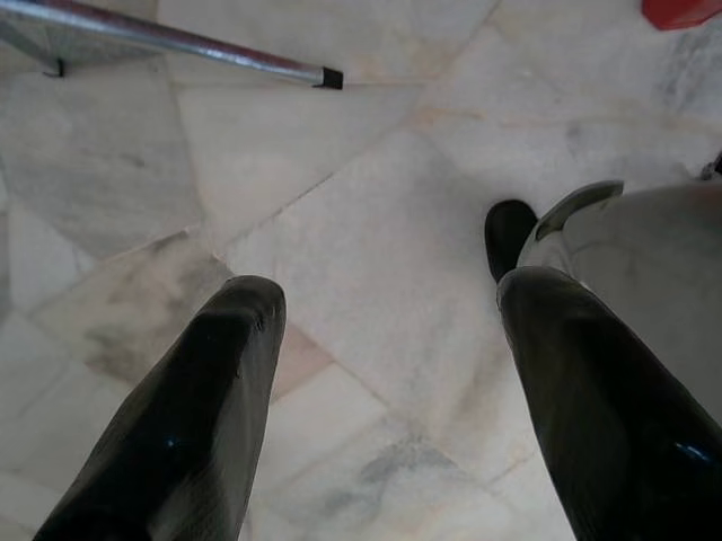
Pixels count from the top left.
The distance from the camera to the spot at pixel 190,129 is 62.9 centimetres.
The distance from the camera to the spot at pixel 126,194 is 66.3 centimetres.
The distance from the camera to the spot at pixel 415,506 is 71.1 centimetres.
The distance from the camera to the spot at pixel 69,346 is 74.2 centimetres.
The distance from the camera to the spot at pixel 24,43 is 53.6 centimetres.
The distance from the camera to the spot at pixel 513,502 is 68.4 centimetres.
